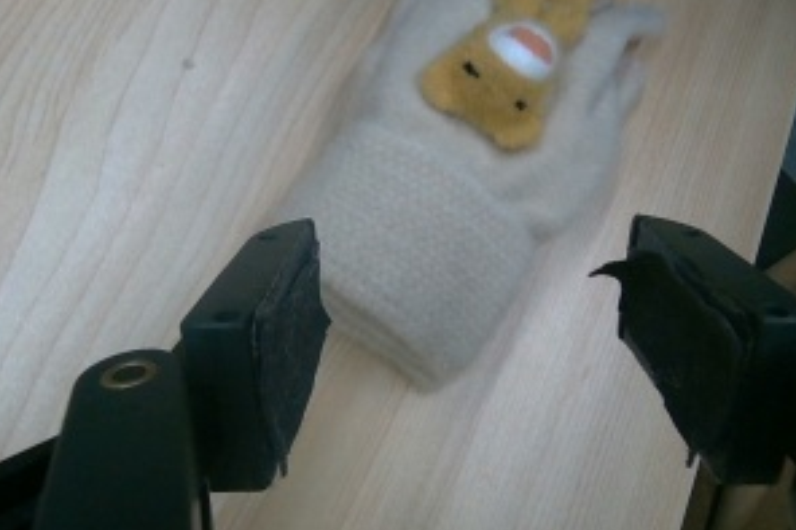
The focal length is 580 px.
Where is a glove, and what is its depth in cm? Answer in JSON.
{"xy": [434, 211], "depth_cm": 16.9}
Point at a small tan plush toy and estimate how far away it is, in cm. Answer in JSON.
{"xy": [490, 79], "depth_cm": 17.0}
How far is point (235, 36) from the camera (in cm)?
21.8
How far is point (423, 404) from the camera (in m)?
0.198
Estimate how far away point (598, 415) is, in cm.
21.0
